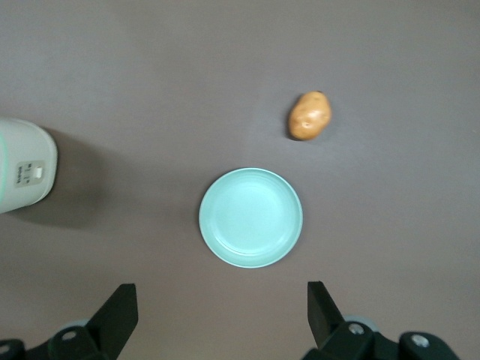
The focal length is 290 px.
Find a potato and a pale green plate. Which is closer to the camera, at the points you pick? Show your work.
Potato: pixel (310, 115), depth ≈ 51.0 cm
Pale green plate: pixel (250, 217), depth ≈ 57.4 cm
Compare the depths: 51.0 < 57.4
Answer: potato
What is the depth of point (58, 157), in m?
0.57
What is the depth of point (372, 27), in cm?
54.6
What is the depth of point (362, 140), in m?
0.57
